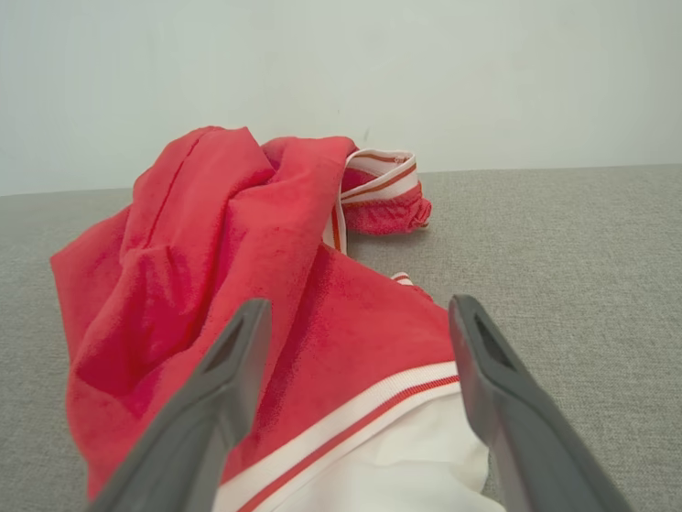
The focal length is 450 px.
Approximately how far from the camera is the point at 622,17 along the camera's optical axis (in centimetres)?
49.0

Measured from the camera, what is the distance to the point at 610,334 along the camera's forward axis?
0.209 m

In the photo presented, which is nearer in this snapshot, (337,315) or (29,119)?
(337,315)

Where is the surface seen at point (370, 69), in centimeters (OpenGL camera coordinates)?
(3.8, 23.1, -57.6)

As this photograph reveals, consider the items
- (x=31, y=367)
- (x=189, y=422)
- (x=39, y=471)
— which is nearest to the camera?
(x=189, y=422)

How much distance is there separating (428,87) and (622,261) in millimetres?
381

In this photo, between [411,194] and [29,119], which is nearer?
[411,194]

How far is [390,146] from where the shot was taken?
61.3 cm

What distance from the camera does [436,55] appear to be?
1.813 ft

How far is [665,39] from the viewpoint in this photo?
1.602 feet

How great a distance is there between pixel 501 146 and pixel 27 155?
2.352 ft

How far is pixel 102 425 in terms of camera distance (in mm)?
152

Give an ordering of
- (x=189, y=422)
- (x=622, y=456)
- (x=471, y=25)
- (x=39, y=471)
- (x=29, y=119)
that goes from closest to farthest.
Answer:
(x=189, y=422) < (x=622, y=456) < (x=39, y=471) < (x=471, y=25) < (x=29, y=119)

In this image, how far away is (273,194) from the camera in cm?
21.6

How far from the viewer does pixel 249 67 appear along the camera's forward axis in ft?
1.995

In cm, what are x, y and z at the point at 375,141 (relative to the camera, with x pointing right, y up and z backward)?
(4.8, 15.2, -61.2)

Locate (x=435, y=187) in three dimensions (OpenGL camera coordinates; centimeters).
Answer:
(8.4, 6.1, -40.0)

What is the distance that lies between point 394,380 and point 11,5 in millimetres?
752

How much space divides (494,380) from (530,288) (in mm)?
185

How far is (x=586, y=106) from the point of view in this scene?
537mm

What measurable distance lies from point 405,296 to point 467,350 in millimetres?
137

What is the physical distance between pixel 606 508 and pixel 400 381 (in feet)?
0.430

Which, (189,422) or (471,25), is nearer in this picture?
(189,422)
